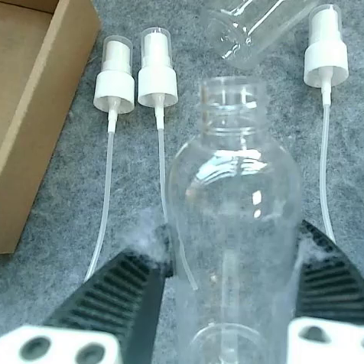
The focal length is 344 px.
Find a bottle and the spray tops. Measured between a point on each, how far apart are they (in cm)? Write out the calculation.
Bottle: at (236, 229), depth ≈ 10.9 cm
Spray tops: at (156, 68), depth ≈ 19.2 cm
Gap in the image plane ≈ 8.5 cm
Depth gap = 19.2 − 10.9 = 8.3 cm
Distance = √(gap in the image plane² + depth gap²) = √(8.5² + 8.3²) = 11.9 cm
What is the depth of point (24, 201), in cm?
19.1
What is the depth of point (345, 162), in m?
0.19
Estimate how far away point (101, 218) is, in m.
0.20
